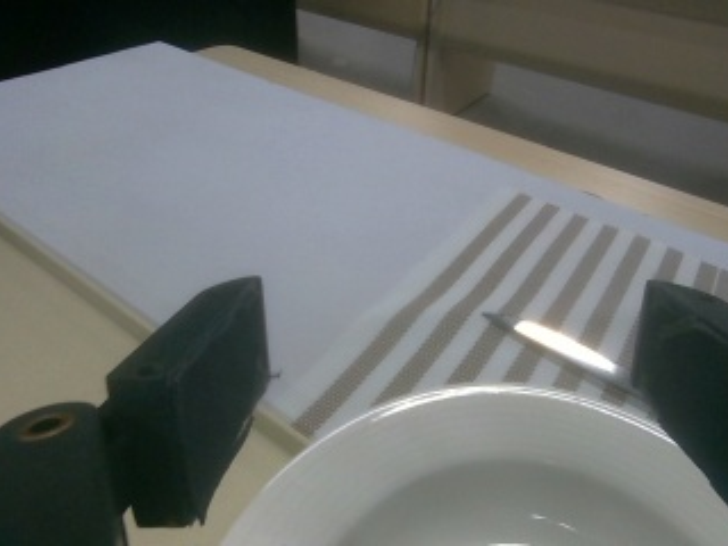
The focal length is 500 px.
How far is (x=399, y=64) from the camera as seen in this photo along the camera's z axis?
8.288 feet

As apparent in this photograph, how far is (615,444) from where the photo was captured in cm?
18.6

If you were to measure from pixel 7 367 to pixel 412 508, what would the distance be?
8.19 inches

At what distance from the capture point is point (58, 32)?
3.129 feet

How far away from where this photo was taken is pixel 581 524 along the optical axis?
0.586ft

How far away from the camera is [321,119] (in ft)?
1.553

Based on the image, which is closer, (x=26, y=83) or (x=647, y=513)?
(x=647, y=513)

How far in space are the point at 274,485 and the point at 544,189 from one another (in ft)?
1.012

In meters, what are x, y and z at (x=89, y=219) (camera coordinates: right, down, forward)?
(-0.185, -0.036, 0.351)

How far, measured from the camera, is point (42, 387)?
9.63 inches

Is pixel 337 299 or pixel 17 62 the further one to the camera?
pixel 17 62

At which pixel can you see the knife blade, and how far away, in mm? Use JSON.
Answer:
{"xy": [560, 342], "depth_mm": 266}

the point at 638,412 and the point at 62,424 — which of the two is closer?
the point at 62,424

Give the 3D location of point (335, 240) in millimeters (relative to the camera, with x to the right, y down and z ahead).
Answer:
(-18, -22, 335)

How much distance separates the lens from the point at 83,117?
0.466m

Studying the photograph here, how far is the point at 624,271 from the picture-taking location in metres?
0.311

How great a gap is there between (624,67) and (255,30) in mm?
1023

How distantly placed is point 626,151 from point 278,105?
1696 millimetres
